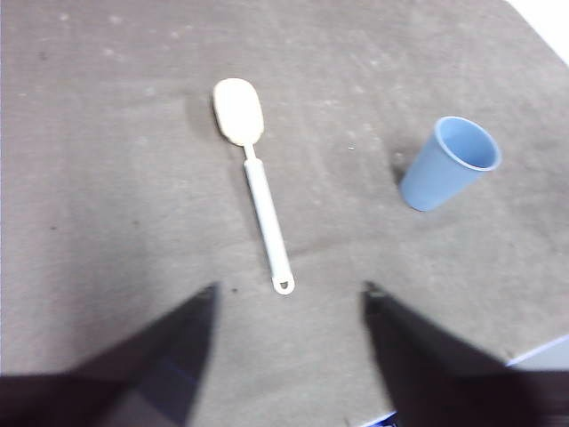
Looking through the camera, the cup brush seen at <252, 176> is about 47 centimeters away.
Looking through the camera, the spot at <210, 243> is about 43 centimeters away.
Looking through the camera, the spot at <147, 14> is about 60 centimeters away.
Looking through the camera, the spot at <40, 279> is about 36 centimeters away.
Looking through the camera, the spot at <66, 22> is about 54 centimeters away.
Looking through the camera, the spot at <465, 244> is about 54 centimeters away.
